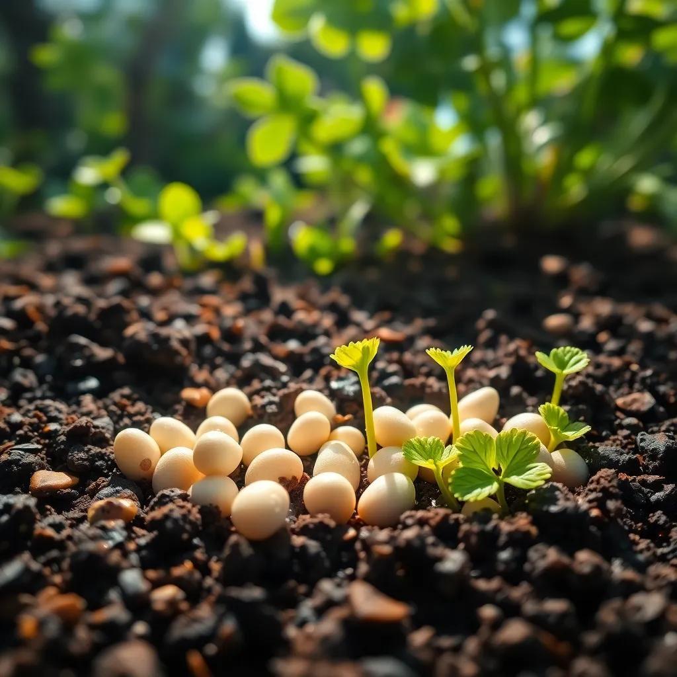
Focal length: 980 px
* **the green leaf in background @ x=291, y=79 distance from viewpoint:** 0.25 m.
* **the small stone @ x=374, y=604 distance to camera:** 0.14 m.
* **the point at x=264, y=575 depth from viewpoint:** 0.15 m.
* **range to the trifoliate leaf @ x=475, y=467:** 0.15 m.
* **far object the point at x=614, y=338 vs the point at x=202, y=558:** The point at x=614, y=338.
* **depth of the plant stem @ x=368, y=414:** 0.17 m.
